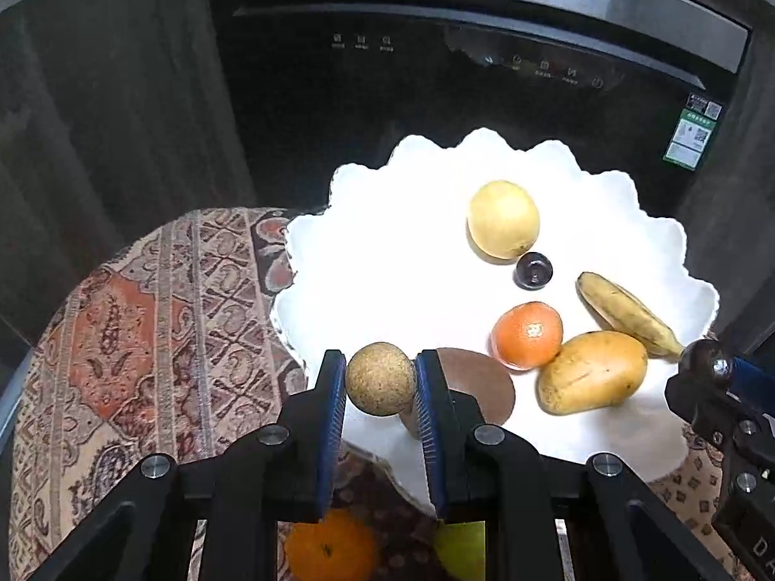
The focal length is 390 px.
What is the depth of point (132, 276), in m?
0.304
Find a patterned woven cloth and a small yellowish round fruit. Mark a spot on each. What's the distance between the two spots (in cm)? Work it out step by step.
Patterned woven cloth: pixel (162, 353), depth: about 25.6 cm
Small yellowish round fruit: pixel (503, 218), depth: about 26.5 cm
Offset across the image: about 26.8 cm
Depth offset = 26.5 - 25.6 = 0.9 cm
Straight-line distance = sqrt(offset across the image^2 + depth offset^2) = sqrt(26.8^2 + 0.9^2) = 26.8 cm
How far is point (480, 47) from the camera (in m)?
0.334
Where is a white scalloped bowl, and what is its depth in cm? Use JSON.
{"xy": [386, 267], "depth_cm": 27.8}
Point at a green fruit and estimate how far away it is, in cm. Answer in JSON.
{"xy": [457, 543], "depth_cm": 14.7}
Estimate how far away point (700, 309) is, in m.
0.195
